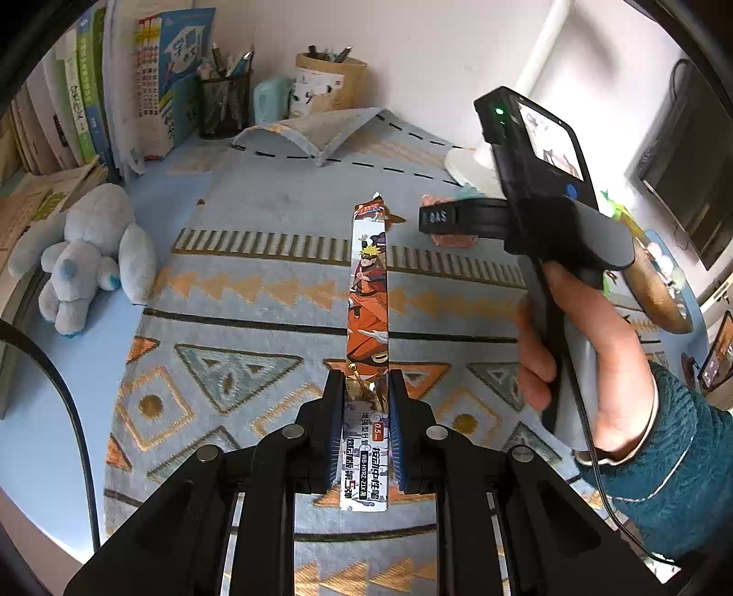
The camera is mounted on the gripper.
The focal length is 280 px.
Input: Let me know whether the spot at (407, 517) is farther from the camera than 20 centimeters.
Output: Nope
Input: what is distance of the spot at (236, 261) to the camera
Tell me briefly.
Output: From where the picture was taken, the spot at (236, 261) is about 19.7 centimeters away.
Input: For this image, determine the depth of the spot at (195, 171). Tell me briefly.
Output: The spot at (195, 171) sits 25.2 centimeters from the camera.
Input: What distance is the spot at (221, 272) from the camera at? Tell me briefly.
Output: The spot at (221, 272) sits 18.8 centimeters from the camera.
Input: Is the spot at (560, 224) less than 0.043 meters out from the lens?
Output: Nope
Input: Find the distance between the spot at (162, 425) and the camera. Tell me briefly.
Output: In camera coordinates, the spot at (162, 425) has a depth of 12.3 centimeters.
